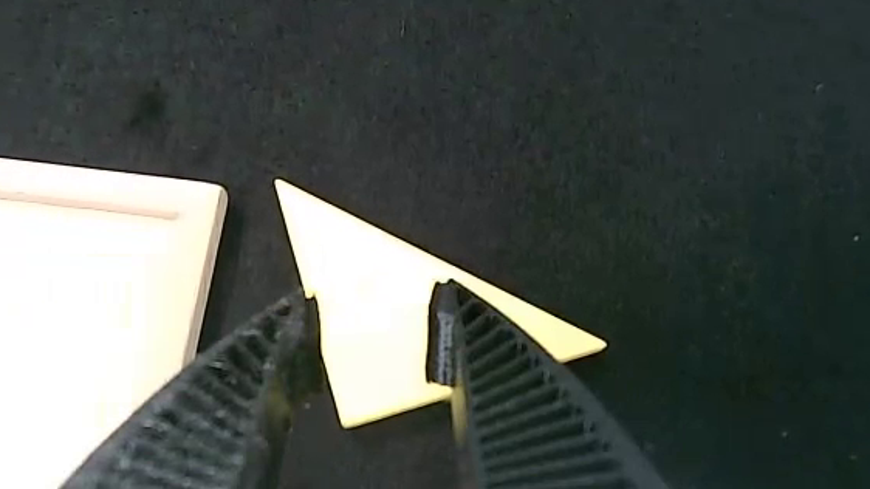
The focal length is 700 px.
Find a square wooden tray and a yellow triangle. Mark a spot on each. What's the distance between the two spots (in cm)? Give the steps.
Square wooden tray: at (202, 260), depth ≈ 18.8 cm
Yellow triangle: at (380, 299), depth ≈ 17.9 cm
Difference in the image plane ≈ 4.8 cm
Depth difference = 18.8 − 17.9 = 0.9 cm
Total distance = √(difference in the image plane² + depth difference²) = √(4.8² + 0.9²) = 4.9 cm
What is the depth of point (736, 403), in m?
0.179
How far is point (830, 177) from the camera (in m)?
0.202
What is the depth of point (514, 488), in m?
0.087
